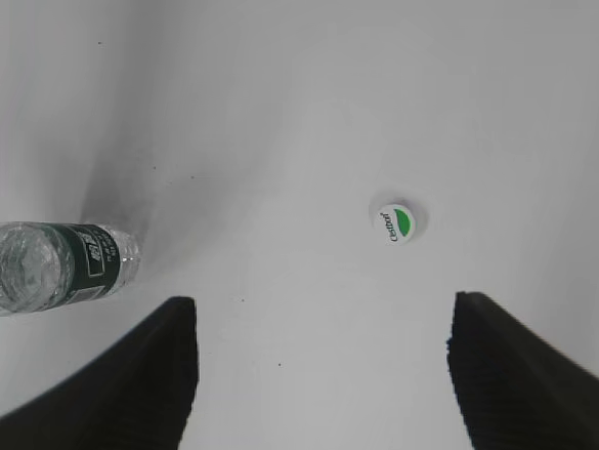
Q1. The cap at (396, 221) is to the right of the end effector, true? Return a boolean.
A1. True

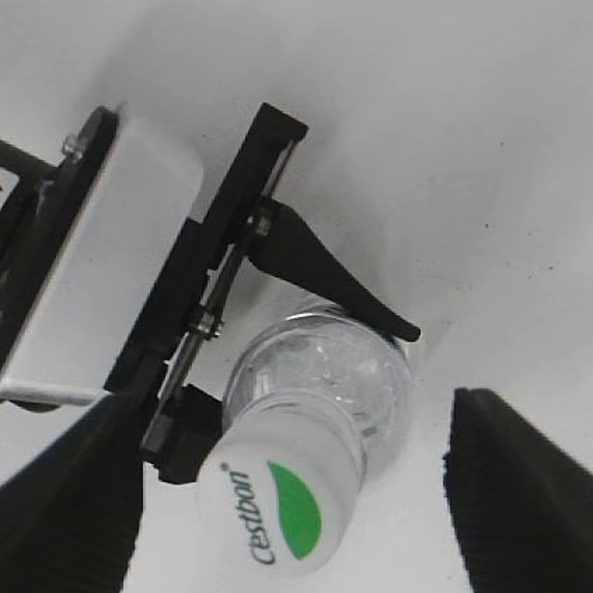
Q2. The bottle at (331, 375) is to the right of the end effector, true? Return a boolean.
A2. True

